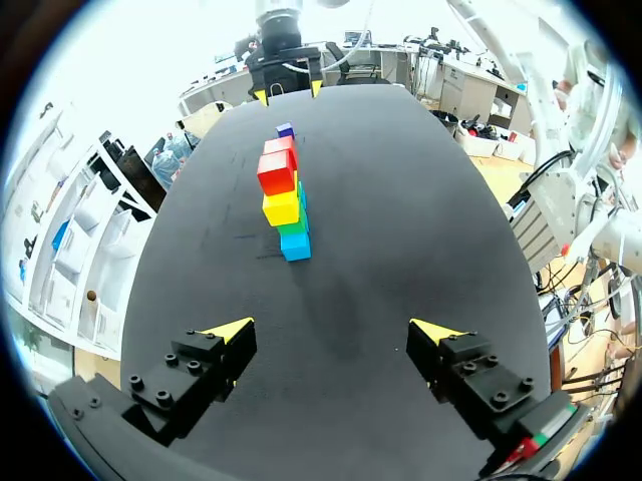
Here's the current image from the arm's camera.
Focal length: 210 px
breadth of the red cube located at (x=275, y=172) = 3.5 cm
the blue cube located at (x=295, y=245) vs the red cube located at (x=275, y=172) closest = The red cube
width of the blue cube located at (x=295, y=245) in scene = 3.4 cm
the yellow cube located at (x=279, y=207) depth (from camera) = 19.7 cm
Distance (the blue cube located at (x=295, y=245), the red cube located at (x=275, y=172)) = 8.9 cm
